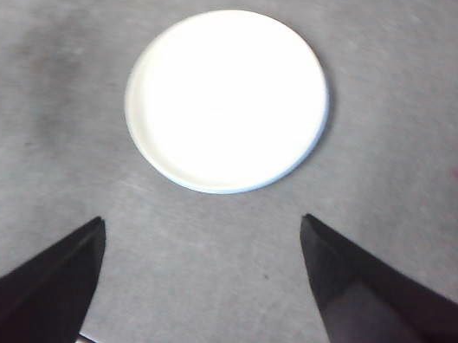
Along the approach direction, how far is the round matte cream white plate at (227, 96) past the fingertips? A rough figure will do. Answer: 12 inches or so.
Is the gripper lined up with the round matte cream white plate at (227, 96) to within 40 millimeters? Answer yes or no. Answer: No
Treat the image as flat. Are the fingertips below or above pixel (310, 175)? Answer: In the image, the fingertips are below pixel (310, 175).
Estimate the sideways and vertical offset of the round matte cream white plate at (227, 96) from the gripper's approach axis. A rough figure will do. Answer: Shift 1 inch right and 2 inches down.
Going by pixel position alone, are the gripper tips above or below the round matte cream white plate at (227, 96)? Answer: In the image, the gripper tips are below the round matte cream white plate at (227, 96).
